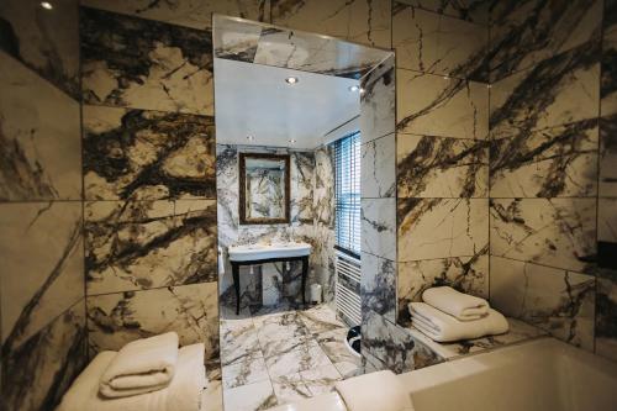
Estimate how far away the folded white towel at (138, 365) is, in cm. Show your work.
Endpoints: (100, 379), (177, 361)
True size ~ 25.4 cm
Apparent size = sqrt((177 - 100)**2 + (379 - 361)**2) = 79 px
Focal length ~ 260 px
Depth = focal length * true size / apparent size = 260 * 25.4 / 79 = 83.6 cm
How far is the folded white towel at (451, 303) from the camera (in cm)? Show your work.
Endpoints: (423, 291), (488, 314)
True size ~ 33.7 cm
Apparent size = sqrt((488 - 423)**2 + (314 - 291)**2) = 69 px
Depth = focal length * true size / apparent size = 260 * 33.7 / 69 = 127.0 cm
